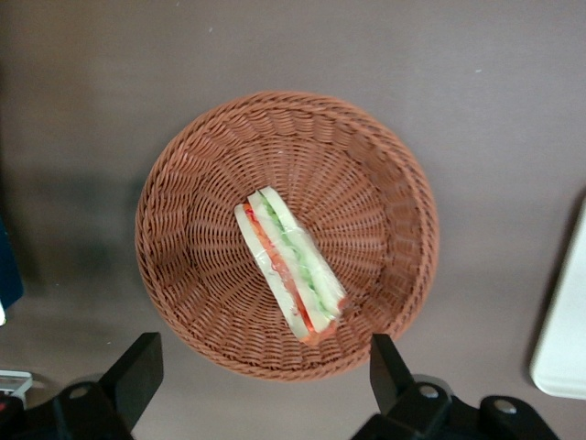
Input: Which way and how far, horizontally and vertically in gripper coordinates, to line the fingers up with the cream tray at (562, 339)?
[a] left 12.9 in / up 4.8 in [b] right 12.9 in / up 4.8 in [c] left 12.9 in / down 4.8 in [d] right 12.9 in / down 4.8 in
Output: [d] right 12.9 in / down 4.8 in
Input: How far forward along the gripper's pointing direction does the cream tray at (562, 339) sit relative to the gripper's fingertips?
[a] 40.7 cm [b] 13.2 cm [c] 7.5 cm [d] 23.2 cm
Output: [d] 23.2 cm
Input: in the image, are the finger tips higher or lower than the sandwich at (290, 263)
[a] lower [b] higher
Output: [a] lower
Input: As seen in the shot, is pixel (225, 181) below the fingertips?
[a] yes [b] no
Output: [b] no
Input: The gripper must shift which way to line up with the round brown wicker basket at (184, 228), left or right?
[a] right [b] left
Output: [b] left
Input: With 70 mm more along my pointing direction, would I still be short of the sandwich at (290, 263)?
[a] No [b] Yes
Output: [b] Yes
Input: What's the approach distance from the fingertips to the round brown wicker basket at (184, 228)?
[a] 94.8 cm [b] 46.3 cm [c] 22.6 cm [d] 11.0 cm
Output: [c] 22.6 cm
